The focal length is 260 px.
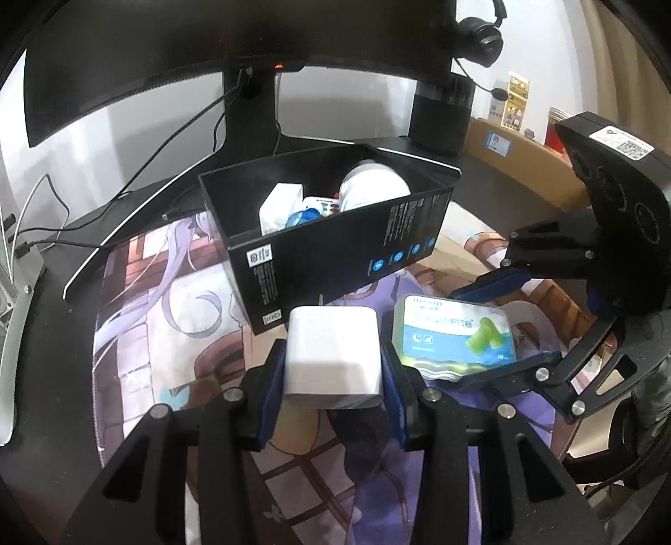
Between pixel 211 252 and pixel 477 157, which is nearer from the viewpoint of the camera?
pixel 211 252

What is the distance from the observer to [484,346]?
0.126 meters

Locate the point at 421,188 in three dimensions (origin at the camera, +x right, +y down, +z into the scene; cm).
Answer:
(7.7, -7.9, 20.6)

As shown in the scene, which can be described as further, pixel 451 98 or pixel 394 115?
pixel 394 115

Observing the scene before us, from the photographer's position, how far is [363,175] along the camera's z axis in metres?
0.177

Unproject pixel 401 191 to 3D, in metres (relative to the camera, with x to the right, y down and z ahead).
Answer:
(0.050, -0.064, 0.177)

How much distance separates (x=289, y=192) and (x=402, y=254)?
0.108 m

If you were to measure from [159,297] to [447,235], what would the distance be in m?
0.288

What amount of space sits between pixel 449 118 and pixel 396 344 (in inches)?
20.75

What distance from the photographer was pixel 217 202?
20.2cm

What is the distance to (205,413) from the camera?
6.5 centimetres

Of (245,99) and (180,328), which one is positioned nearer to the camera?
(180,328)

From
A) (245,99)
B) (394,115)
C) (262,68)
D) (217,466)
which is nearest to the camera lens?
(217,466)

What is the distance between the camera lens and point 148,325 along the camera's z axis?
15.9 cm

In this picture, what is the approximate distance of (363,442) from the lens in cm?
11.8

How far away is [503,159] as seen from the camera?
1.556 feet

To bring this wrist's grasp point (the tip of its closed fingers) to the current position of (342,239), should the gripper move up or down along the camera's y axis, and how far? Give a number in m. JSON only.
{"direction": "up", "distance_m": 0.058}

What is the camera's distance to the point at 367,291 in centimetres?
19.6

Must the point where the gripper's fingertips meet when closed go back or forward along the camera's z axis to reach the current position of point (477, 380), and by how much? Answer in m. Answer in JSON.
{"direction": "back", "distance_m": 0.020}

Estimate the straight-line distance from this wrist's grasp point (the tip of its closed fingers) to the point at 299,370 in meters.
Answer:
0.037

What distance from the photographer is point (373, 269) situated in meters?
0.189

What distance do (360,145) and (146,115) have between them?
49.0 cm

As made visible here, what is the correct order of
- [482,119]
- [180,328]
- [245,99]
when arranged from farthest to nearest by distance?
[482,119], [245,99], [180,328]

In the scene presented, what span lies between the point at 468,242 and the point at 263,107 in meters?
0.371

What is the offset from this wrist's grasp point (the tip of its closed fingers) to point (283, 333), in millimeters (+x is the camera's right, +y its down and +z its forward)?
(-33, 1, 35)

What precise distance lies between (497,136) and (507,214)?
318 mm

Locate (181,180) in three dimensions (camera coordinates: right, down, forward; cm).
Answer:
(-22.2, -14.3, 30.9)
